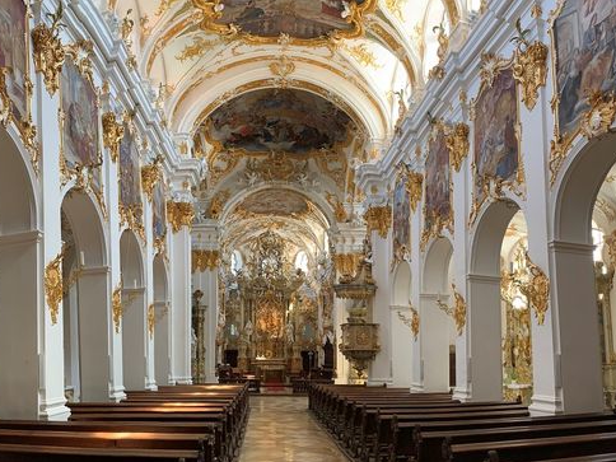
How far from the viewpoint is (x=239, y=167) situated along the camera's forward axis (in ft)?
99.7

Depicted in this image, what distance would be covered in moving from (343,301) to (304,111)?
810 cm

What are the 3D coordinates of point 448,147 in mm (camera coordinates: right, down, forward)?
(2820, -1684, 14641)

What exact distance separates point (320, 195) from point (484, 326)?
59.1 feet

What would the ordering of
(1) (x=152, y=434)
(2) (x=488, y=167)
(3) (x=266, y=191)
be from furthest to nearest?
(3) (x=266, y=191)
(2) (x=488, y=167)
(1) (x=152, y=434)

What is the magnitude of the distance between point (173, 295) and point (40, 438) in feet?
46.4

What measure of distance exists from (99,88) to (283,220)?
1212 inches

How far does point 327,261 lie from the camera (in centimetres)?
4188

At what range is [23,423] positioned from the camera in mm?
8129

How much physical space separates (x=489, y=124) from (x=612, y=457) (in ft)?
26.5

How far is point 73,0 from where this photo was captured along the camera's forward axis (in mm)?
11075

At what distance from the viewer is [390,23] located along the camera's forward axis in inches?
690

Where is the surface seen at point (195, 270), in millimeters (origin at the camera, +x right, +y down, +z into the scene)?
(-4757, 1667, 30720)

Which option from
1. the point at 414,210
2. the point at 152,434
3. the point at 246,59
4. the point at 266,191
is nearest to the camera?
the point at 152,434

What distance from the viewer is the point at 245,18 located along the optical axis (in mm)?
18459

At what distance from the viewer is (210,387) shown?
59.2 feet

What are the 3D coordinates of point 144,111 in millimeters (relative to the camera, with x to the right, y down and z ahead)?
(-3739, -2735, 16634)

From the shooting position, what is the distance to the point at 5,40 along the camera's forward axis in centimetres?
870

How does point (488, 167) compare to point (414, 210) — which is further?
point (414, 210)

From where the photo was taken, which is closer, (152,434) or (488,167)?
(152,434)

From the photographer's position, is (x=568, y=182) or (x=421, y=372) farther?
(x=421, y=372)

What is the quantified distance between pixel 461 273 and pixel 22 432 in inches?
350

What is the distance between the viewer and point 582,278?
33.7 ft
